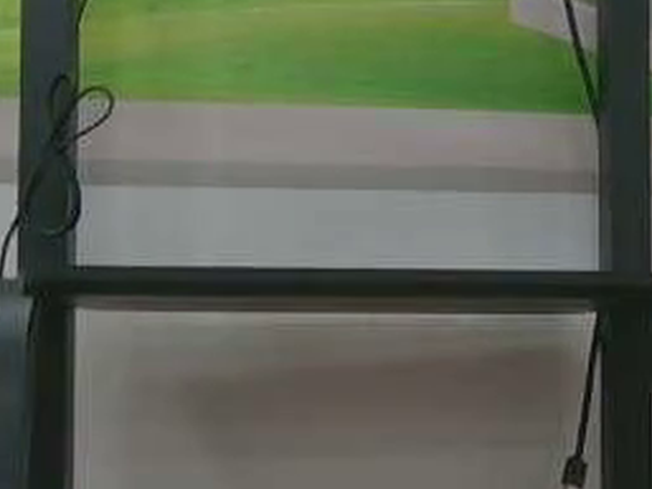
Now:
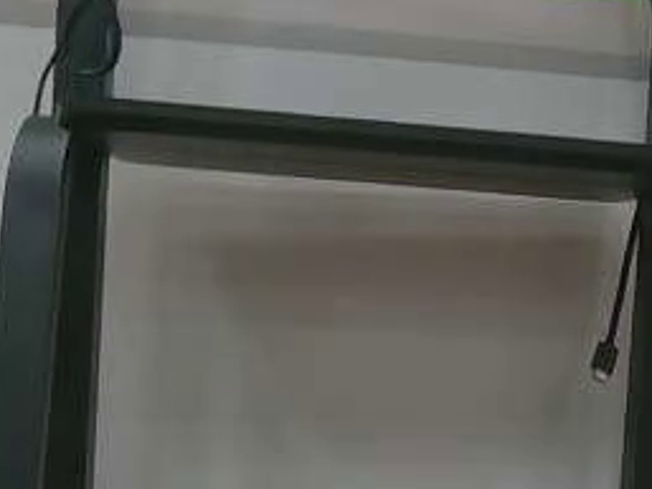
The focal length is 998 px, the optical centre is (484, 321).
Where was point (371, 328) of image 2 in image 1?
[344, 454]
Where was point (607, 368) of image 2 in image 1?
[578, 483]
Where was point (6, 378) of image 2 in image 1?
out of view
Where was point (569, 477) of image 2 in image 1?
out of view
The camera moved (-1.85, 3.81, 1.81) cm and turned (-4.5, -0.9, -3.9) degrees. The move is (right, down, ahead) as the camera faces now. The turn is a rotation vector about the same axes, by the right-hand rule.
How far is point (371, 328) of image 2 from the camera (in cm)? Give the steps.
Same point in image 1: (344, 454)
Lens distortion: small
With the camera's turn undone = (344, 454) rotated by (4.5, 0.9, 3.9) degrees = (355, 366)
Parallax in y = 366 - 328 = 38 px
Pixels from centre = 366 - 321 = 45 px
Depth = (focal length * move down - pixels from centre * move ahead) / parallax = (998 * 3.81 - 45 * 1.81) / 38 = (3802.38 - 81.45) / 38 = 3720.93 / 38 = 97.9 cm
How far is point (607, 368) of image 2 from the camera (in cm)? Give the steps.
Same point in image 1: (578, 483)
Lens distortion: small
With the camera's turn undone = (578, 483) rotated by (4.5, 0.9, 3.9) degrees = (584, 410)
Parallax in y = 410 - 368 = 42 px
Pixels from centre = 410 - 321 = 89 px
Depth = (focal length * move down - pixels from centre * move ahead) / parallax = (998 * 3.81 - 89 * 1.81) / 42 = (3802.38 - 161.09) / 42 = 3641.29 / 42 = 86.7 cm
